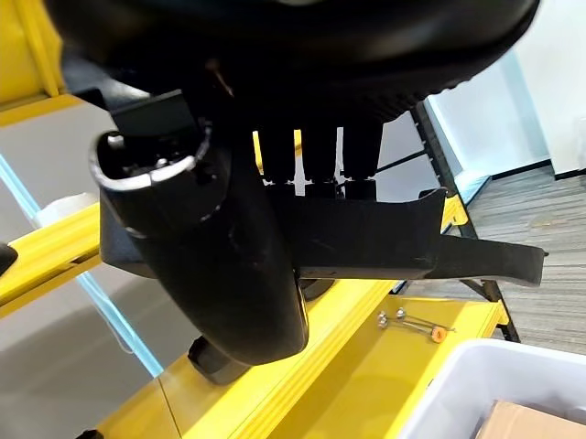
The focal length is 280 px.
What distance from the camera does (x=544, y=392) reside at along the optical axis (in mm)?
416

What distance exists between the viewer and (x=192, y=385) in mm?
582

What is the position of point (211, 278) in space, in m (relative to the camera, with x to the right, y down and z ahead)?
(-0.019, 0.012, 0.064)

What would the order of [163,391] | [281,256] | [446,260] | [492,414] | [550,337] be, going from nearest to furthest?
[281,256] → [446,260] → [492,414] → [163,391] → [550,337]

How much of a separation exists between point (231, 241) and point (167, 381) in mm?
746

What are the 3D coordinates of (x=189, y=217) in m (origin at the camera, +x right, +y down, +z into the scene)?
(-0.021, -0.002, 0.056)

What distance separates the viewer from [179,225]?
0.185 feet

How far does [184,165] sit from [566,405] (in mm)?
611

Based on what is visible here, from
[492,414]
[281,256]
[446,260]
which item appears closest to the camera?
[281,256]

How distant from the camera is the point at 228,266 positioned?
0.209 ft

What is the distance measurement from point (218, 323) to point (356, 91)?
6.5 cm

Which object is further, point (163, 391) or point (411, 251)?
point (163, 391)

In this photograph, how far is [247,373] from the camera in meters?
0.503

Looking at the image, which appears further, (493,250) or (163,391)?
(163,391)

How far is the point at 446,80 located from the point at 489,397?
617 millimetres

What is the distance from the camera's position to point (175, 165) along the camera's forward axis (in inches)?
2.09

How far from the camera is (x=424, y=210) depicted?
9.1 cm

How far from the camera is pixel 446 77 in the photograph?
57 mm

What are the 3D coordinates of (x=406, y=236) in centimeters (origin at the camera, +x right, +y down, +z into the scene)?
(3.7, 0.3, 8.8)

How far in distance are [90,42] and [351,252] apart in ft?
0.247

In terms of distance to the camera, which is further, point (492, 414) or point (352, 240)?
point (492, 414)

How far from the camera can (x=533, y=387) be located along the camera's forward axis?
42.8cm

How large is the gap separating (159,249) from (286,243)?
1.28 inches
